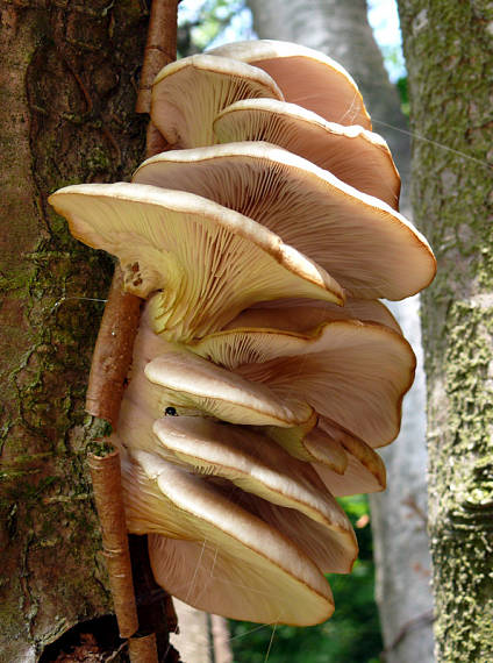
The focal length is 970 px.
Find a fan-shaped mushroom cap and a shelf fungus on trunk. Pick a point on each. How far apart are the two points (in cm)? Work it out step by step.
Fan-shaped mushroom cap: at (306, 214), depth ~ 39.6 cm
Shelf fungus on trunk: at (259, 325), depth ~ 40.5 cm
Gap in the image plane ~ 4.9 cm
Depth gap = 40.5 - 39.6 = 0.9 cm
Distance = sqrt(gap in the image plane**2 + depth gap**2) = sqrt(4.9**2 + 0.9**2) = 5.0 cm
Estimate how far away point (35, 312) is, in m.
0.40
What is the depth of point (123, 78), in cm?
44.1
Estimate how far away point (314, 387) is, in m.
0.45
